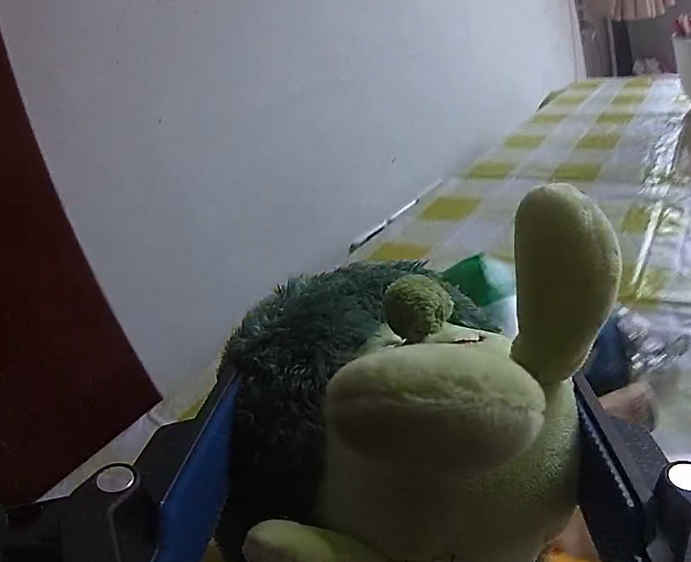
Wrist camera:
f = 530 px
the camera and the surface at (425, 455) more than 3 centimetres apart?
Yes.

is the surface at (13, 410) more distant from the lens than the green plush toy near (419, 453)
Yes.

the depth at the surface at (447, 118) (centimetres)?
It's roughly 96.4 centimetres from the lens.

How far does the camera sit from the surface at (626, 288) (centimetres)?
35.2 centimetres.

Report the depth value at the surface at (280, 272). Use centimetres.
That's 74.4 centimetres.

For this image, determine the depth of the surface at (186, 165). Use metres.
Roughly 0.615 metres.

